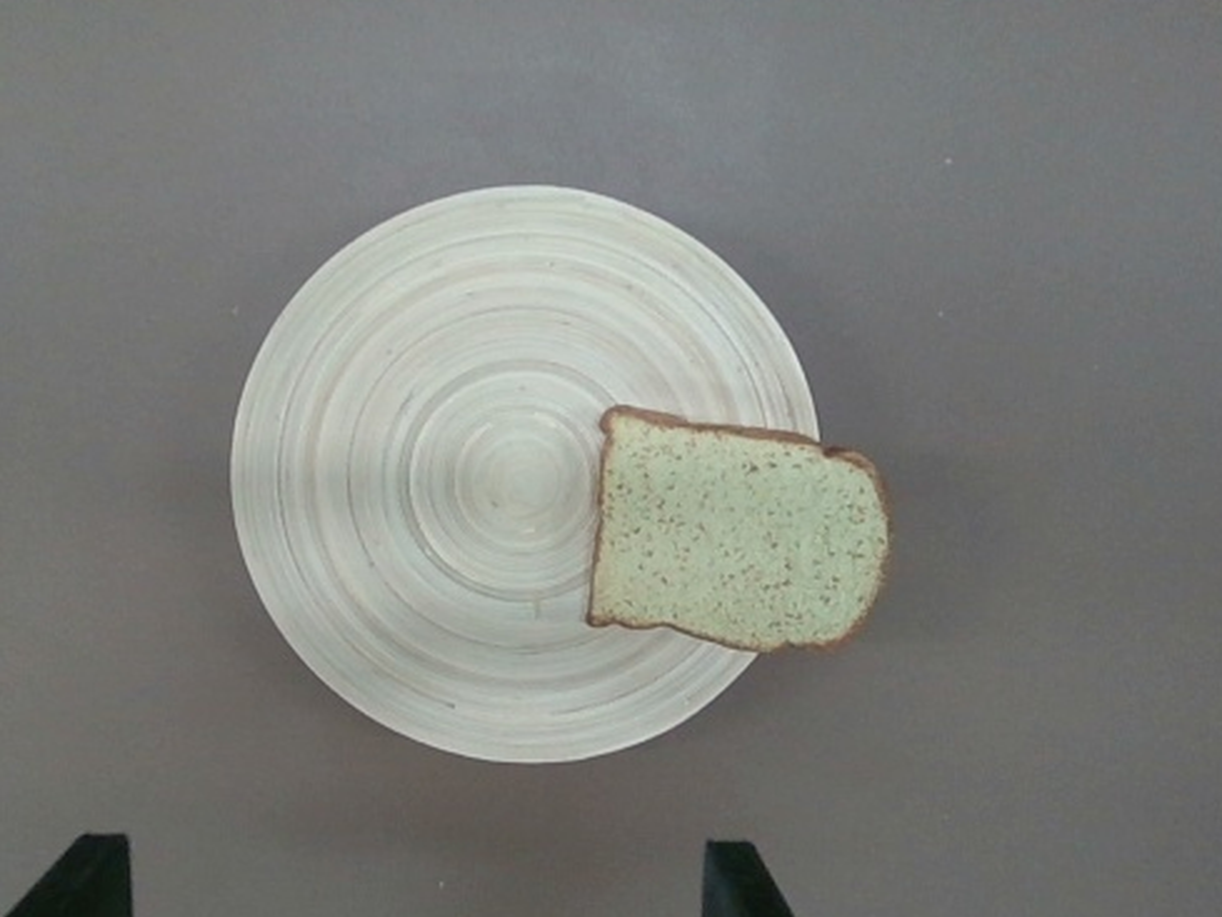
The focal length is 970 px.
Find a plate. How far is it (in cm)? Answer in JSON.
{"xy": [433, 383], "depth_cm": 50.4}
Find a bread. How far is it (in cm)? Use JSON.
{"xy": [743, 538], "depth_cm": 47.0}
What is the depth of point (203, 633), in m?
0.56
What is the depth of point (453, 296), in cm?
48.4
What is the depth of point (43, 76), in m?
0.49
